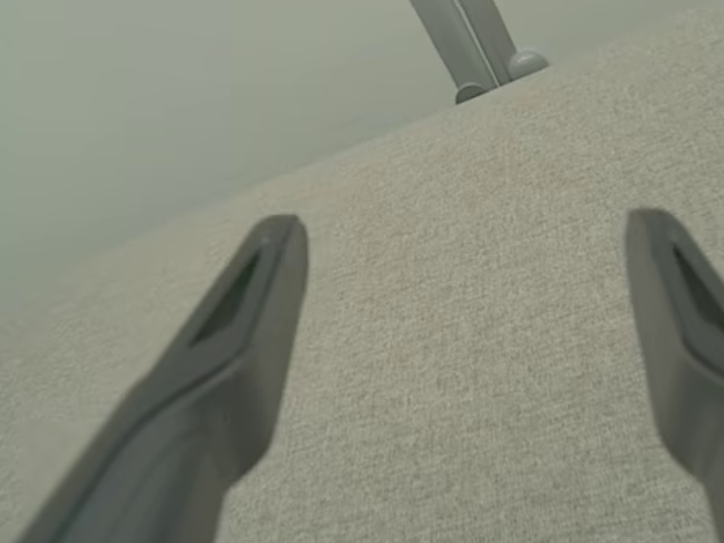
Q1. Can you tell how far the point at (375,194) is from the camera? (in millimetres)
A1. Roughly 419 millimetres.

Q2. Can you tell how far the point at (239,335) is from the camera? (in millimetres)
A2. Roughly 91 millimetres.

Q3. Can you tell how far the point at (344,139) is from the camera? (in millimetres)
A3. Roughly 798 millimetres.

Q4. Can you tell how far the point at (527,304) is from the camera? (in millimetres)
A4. Roughly 299 millimetres.

